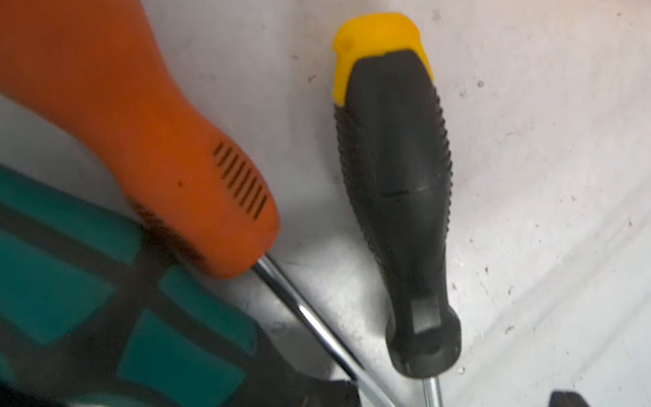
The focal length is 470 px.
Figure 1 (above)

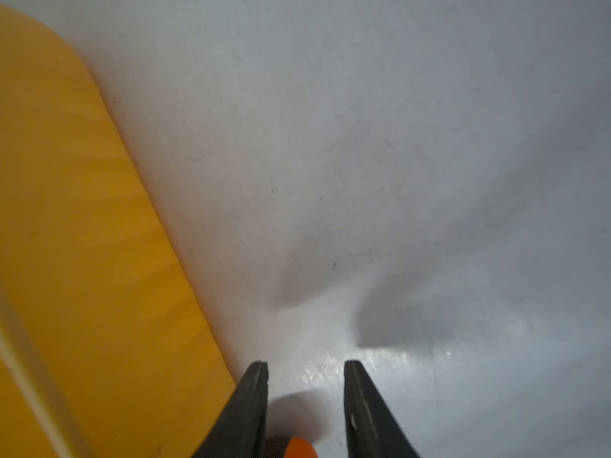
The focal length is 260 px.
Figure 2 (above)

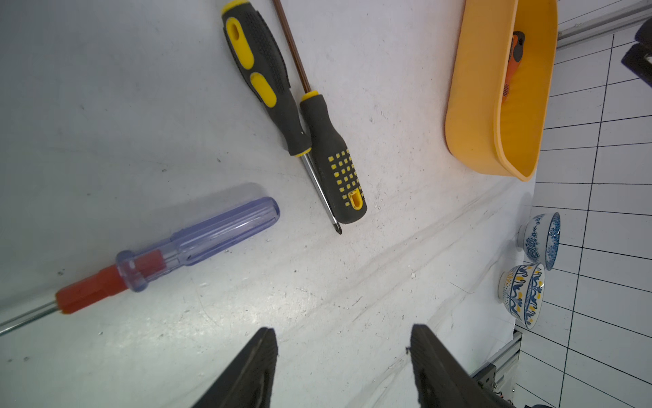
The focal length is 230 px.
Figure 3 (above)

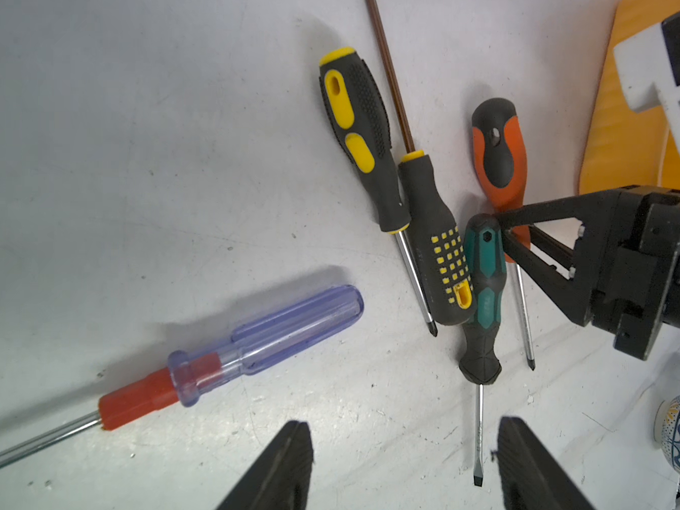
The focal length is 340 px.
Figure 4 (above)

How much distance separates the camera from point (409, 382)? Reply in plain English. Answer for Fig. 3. Point (409, 382) appears at a camera distance of 29.8 cm.
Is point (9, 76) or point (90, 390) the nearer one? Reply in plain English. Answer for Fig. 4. Measured from the camera, the closer of point (9, 76) and point (90, 390) is point (9, 76).
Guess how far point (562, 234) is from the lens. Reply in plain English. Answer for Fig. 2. The distance between the camera and point (562, 234) comes out to 7.1 cm.
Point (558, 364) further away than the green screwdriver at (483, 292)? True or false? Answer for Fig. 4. true
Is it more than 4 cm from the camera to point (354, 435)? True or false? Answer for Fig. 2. true
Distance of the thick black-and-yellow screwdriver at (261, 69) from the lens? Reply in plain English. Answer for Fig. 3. The distance between the camera and the thick black-and-yellow screwdriver at (261, 69) comes out to 12.8 cm.
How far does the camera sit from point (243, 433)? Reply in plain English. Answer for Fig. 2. Point (243, 433) lies at roughly 6.3 cm from the camera.
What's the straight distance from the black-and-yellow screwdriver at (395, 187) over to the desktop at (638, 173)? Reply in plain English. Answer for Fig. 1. From the black-and-yellow screwdriver at (395, 187) to the desktop at (638, 173) it is 10.8 cm.
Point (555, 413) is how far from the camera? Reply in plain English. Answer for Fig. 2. Along the camera's viewing axis, point (555, 413) is 8.2 cm out.
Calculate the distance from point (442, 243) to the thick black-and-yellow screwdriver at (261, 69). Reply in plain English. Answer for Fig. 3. As the crow flies, point (442, 243) to the thick black-and-yellow screwdriver at (261, 69) is 29.7 cm.
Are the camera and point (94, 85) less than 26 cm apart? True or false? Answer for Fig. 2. true
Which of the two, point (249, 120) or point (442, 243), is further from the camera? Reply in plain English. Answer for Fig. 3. Between point (249, 120) and point (442, 243), the greater distance from the camera belongs to point (442, 243).
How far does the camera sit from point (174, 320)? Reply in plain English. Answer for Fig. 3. In camera coordinates, point (174, 320) has a depth of 13.4 cm.
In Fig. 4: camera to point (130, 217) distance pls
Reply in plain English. The distance between the camera and point (130, 217) comes out to 14.0 cm.
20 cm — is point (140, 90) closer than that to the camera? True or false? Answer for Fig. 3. true
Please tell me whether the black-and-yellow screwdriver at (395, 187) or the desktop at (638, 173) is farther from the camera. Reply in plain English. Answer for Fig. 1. Of the black-and-yellow screwdriver at (395, 187) and the desktop at (638, 173), the more remote from the camera is the desktop.
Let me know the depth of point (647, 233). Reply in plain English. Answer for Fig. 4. From where the picture was taken, point (647, 233) is about 11.8 cm away.
